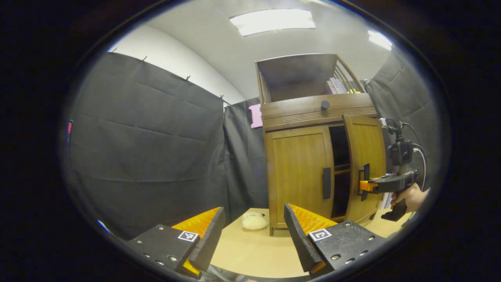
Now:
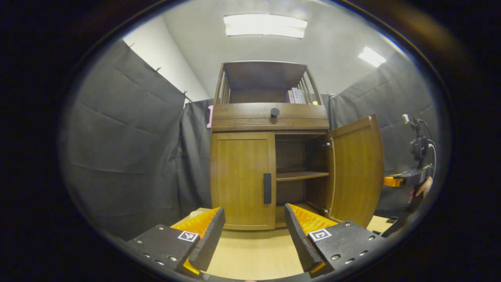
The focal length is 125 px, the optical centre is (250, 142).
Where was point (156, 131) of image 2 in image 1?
[202, 137]
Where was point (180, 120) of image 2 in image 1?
[223, 124]
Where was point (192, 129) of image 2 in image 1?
[237, 131]
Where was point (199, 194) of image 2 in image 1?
[250, 194]
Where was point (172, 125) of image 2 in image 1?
[216, 130]
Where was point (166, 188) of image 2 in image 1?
[216, 190]
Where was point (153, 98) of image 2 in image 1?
[192, 107]
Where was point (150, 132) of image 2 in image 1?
[196, 139]
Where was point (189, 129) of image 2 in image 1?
[234, 132]
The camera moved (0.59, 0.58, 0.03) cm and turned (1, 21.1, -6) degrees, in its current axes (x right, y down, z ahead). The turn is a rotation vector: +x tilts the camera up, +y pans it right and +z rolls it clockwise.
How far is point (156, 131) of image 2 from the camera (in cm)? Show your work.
Match in image 1: (202, 137)
Lens distortion: too large to triangulate
Depth by eye ~ 77.0 cm
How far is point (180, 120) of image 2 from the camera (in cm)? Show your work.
Match in image 1: (223, 124)
Lens distortion: too large to triangulate
Depth by eye ~ 100.6 cm
